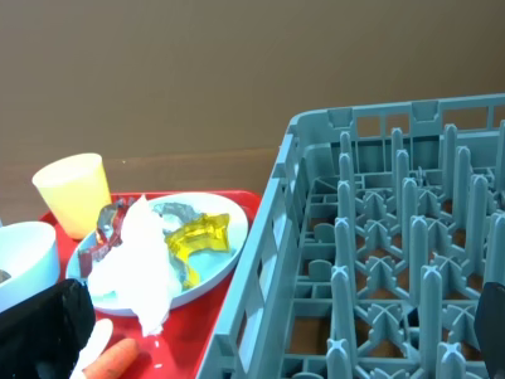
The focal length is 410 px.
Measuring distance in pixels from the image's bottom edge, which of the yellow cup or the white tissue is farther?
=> the yellow cup
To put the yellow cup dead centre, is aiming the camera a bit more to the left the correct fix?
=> yes
